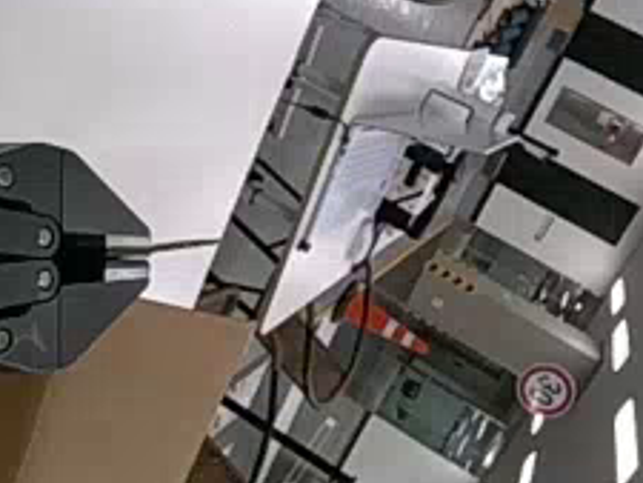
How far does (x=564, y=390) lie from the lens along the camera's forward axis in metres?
4.677

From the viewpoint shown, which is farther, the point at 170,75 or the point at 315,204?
the point at 315,204

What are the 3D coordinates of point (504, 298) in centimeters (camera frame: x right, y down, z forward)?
(250.3, 78.2, 820.5)

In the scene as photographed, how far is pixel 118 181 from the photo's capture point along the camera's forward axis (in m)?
0.433

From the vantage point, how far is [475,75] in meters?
1.648

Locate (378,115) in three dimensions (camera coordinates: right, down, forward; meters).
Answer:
(0.110, -0.236, 1.162)

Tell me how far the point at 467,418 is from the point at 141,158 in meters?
12.667

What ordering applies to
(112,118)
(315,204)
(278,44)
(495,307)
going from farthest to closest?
(495,307) → (315,204) → (278,44) → (112,118)

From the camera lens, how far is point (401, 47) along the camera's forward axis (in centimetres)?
109.3

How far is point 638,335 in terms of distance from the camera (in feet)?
21.967

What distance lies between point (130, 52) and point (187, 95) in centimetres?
6.3

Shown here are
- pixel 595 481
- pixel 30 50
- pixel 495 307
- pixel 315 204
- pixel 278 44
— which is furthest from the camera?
pixel 495 307

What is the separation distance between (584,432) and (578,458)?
0.474 m

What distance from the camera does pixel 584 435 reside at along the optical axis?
6.534 m

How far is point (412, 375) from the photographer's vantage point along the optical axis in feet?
41.640

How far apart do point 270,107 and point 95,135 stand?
177 millimetres

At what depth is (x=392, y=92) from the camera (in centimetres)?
117.0

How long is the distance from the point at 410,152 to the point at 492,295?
718.1 centimetres

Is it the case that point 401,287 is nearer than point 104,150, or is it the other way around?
point 104,150

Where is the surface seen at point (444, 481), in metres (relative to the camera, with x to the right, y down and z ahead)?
(2.373, 4.635, 11.584)

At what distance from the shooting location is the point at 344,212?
123.8 centimetres

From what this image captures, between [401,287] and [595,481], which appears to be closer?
[595,481]

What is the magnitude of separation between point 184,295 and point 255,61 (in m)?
0.224
